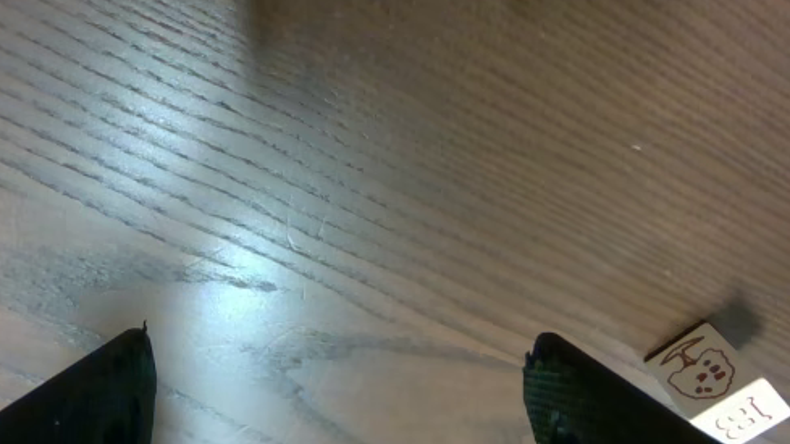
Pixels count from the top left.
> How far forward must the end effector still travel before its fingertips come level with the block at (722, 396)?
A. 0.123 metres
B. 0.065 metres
B
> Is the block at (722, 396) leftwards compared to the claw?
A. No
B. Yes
A
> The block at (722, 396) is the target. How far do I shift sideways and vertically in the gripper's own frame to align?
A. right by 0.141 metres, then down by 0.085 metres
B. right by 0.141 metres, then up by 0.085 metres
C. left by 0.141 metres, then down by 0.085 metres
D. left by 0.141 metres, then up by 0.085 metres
A
